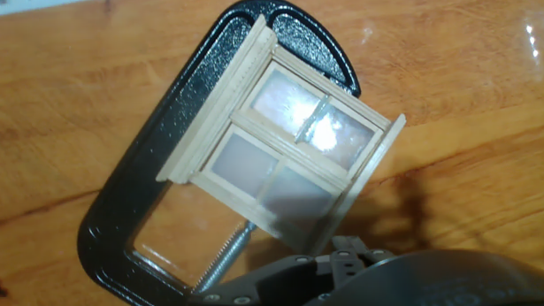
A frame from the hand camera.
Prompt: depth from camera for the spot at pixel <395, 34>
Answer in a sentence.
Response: Measured from the camera, the spot at pixel <395, 34> is 35.9 cm away.

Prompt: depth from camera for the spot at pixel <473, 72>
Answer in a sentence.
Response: Measured from the camera, the spot at pixel <473, 72> is 36.1 cm away.

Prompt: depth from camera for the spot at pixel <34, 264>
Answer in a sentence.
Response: Measured from the camera, the spot at pixel <34, 264> is 36.5 cm away.

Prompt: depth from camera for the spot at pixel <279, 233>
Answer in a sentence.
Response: Measured from the camera, the spot at pixel <279, 233> is 34.1 cm away.

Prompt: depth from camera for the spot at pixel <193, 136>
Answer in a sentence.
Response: Measured from the camera, the spot at pixel <193, 136> is 32.9 cm away.

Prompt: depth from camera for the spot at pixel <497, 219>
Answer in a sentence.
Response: Measured from the camera, the spot at pixel <497, 219> is 36.5 cm away.

